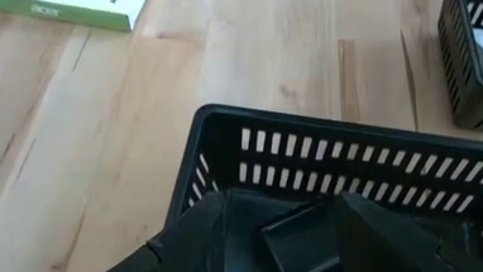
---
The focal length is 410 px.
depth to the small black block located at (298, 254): 6.7 inches
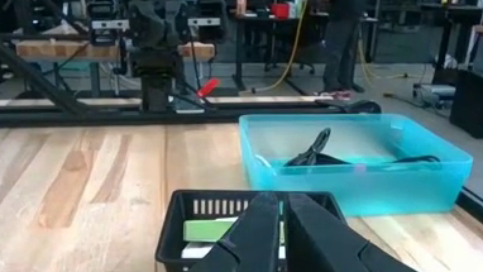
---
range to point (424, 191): 18.1 inches
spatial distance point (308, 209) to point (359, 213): 15.4 inches
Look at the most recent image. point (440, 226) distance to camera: 17.6 inches
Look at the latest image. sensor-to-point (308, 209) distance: 3.7 inches
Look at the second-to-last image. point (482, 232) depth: 8.0 inches
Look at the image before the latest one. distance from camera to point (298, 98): 9.9 inches
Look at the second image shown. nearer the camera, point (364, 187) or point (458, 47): Point (364, 187)
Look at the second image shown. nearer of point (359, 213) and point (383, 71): Point (359, 213)
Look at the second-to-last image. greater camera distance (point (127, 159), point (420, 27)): Point (420, 27)
